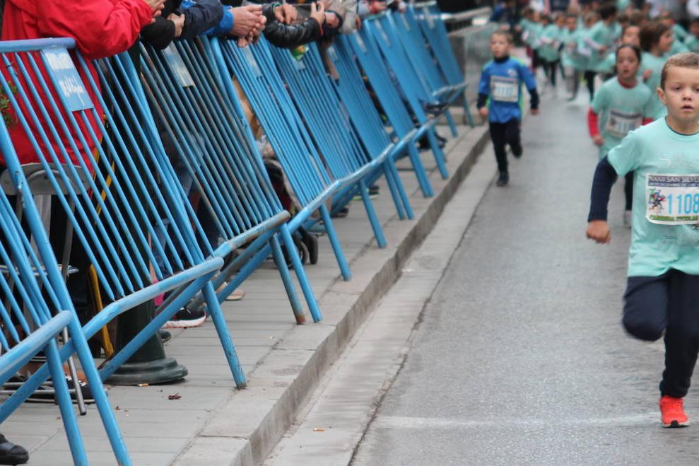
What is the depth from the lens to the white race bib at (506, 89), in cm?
2454.0
